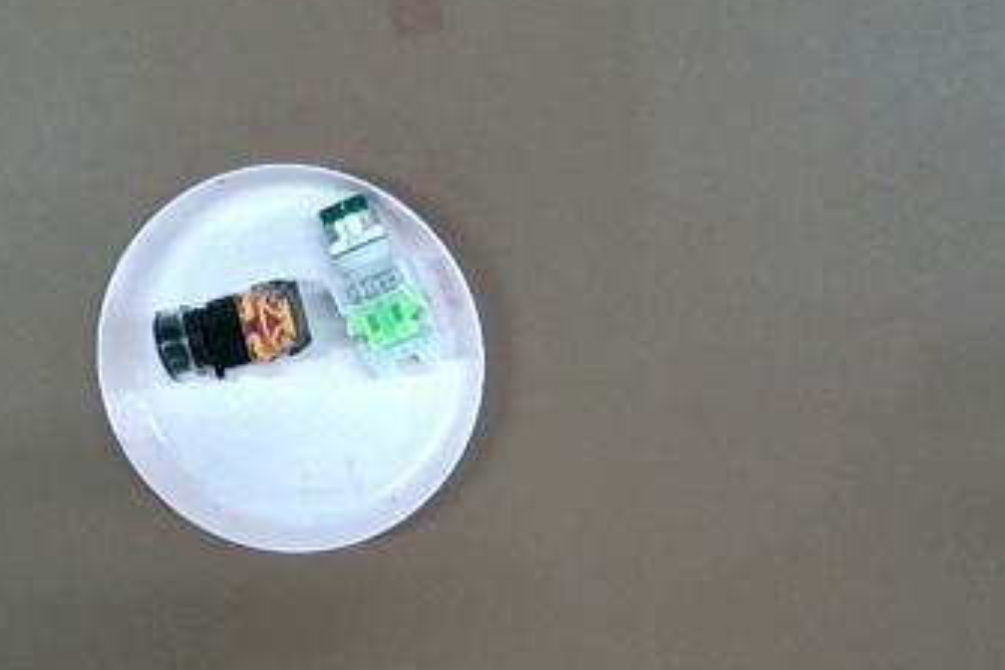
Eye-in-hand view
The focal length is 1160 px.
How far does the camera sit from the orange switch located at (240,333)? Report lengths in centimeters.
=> 53.4 centimeters
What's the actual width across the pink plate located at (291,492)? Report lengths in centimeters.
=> 18.7 centimeters
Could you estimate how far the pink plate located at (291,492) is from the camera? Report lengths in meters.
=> 0.572 meters
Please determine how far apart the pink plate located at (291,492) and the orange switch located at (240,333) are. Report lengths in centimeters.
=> 8.7 centimeters
